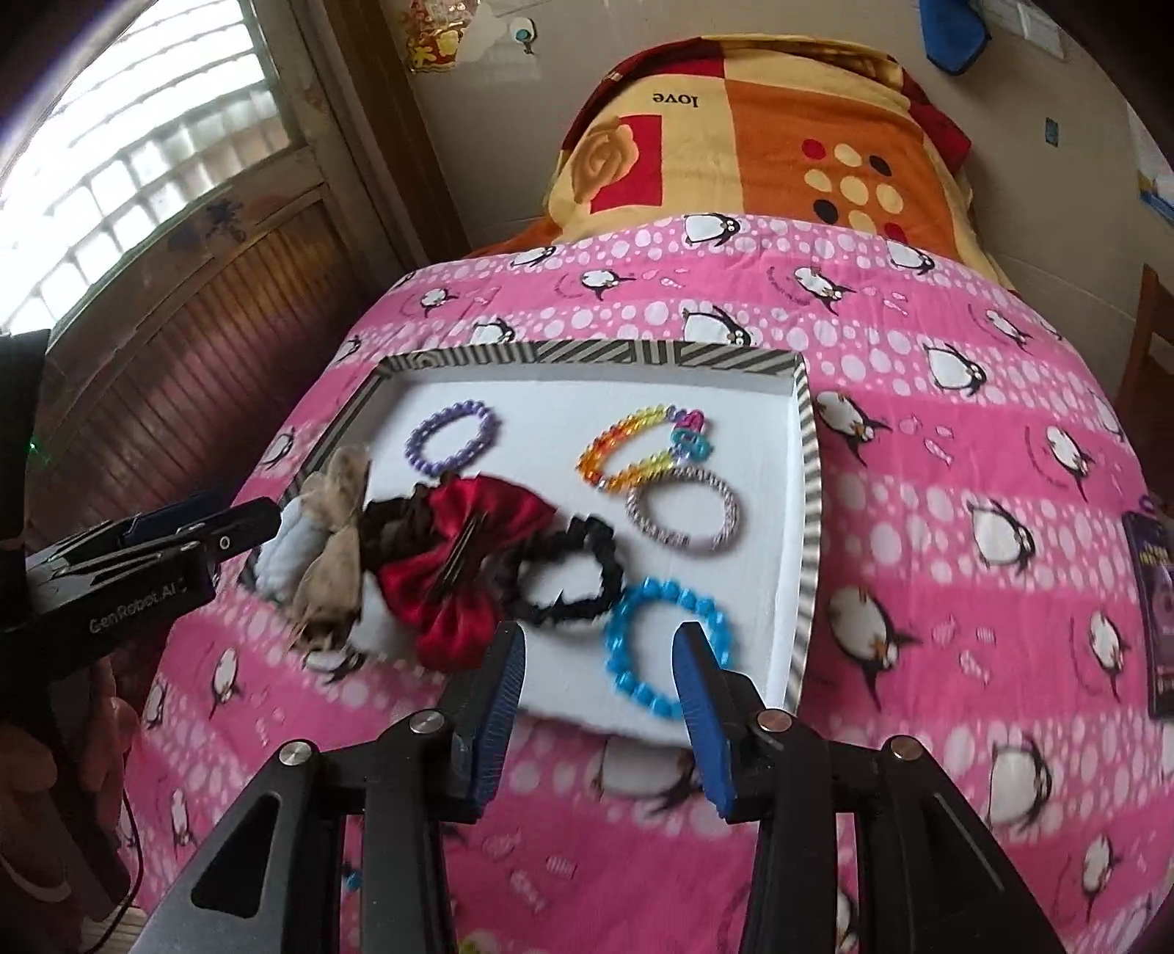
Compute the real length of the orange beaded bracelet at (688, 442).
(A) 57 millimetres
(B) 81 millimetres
B
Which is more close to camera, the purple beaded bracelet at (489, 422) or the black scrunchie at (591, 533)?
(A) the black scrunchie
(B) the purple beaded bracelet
A
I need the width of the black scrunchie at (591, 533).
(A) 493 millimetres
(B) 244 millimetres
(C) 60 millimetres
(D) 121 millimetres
C
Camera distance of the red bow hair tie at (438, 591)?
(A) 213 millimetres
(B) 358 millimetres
A
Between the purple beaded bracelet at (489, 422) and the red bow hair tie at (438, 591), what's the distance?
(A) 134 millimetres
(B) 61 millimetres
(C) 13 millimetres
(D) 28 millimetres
A
